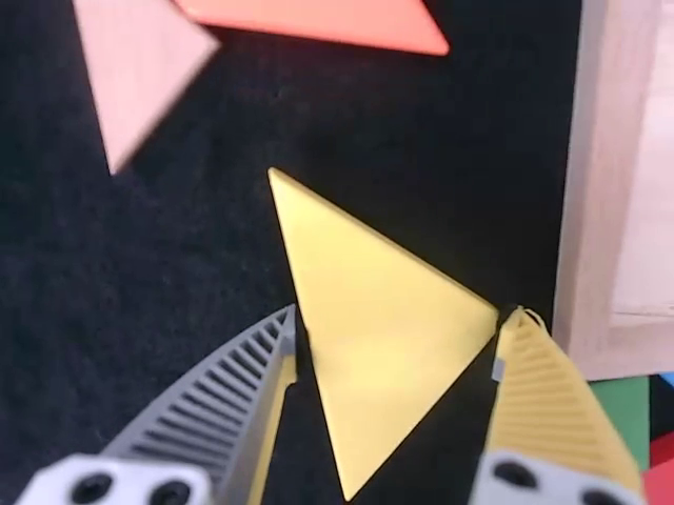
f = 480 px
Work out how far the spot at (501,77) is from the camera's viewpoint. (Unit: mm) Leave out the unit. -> 101
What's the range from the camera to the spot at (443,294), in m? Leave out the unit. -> 0.112
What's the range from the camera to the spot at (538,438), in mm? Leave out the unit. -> 82
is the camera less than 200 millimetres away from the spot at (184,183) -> yep
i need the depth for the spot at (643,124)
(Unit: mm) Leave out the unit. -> 103
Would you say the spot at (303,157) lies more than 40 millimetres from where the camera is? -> yep
